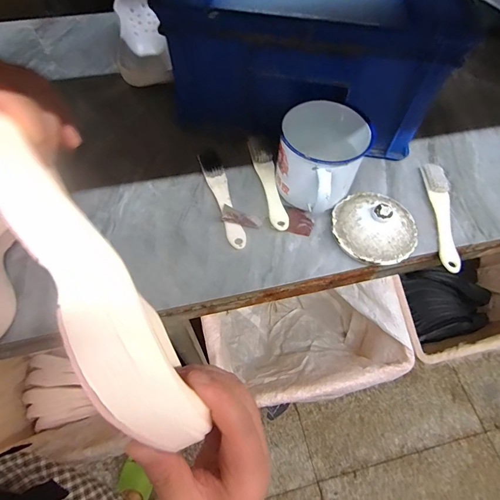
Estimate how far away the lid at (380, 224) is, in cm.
39.9
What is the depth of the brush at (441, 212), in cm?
42.5
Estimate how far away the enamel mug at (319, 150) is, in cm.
40.8
